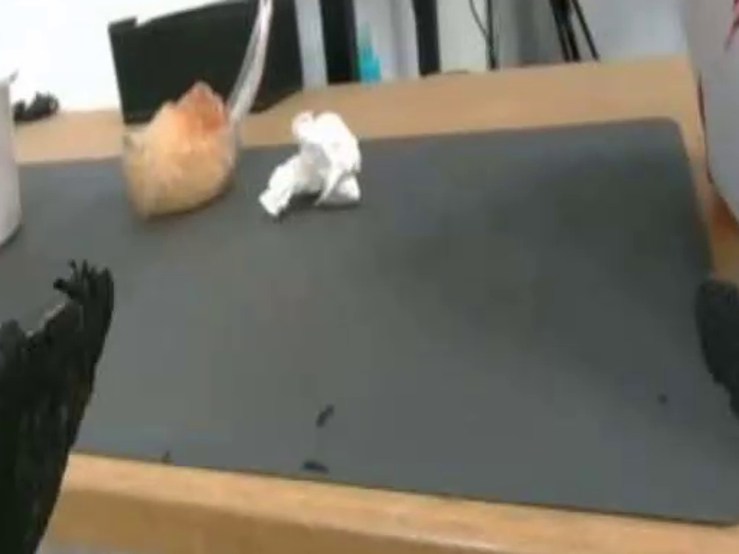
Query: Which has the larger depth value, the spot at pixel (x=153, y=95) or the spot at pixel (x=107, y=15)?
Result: the spot at pixel (x=107, y=15)
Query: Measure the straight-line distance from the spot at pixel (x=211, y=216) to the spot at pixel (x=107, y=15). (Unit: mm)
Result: 640 millimetres
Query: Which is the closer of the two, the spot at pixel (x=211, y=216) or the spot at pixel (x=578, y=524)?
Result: the spot at pixel (x=578, y=524)
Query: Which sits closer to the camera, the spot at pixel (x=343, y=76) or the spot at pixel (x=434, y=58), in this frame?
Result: the spot at pixel (x=343, y=76)
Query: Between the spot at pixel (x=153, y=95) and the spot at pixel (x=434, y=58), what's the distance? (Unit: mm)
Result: 895 millimetres
